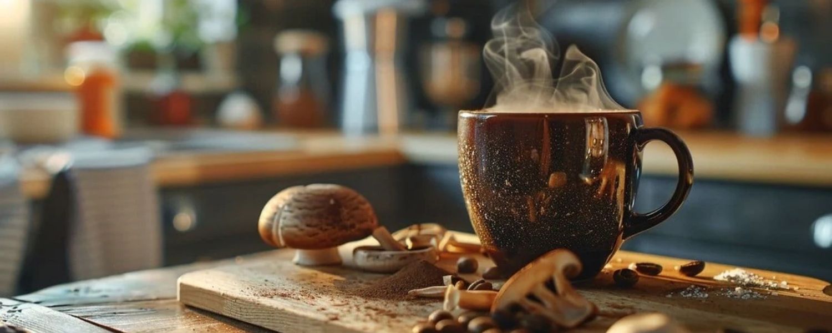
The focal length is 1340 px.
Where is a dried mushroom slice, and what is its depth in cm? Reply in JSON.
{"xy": [546, 296], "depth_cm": 69.2}
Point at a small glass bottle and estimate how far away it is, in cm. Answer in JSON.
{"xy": [301, 79], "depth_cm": 214.4}
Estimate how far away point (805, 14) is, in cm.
177.2
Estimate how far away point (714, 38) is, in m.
1.825
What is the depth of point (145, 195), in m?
1.274
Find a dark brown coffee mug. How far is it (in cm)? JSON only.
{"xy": [560, 182], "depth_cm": 74.6}
